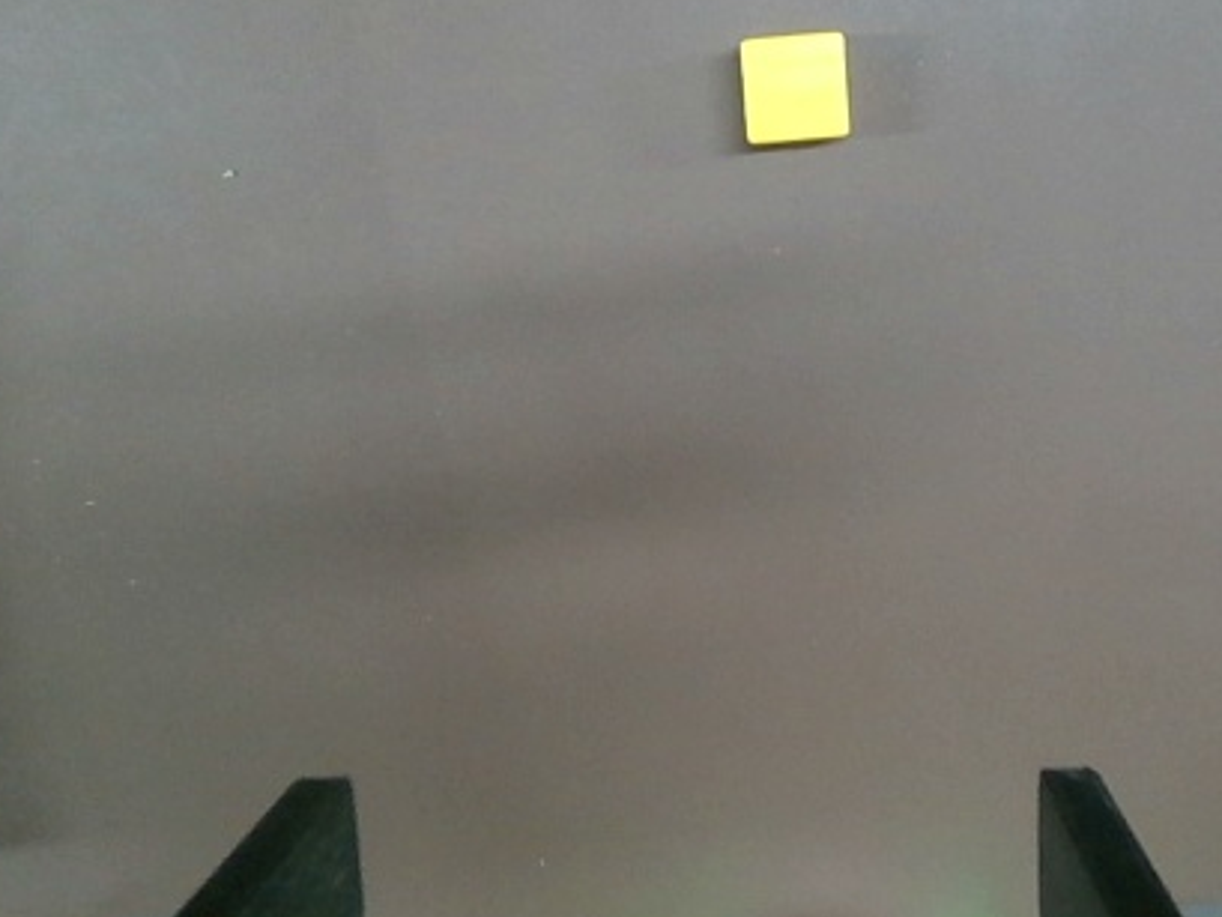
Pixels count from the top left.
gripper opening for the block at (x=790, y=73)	5 cm
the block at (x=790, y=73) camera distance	57 cm
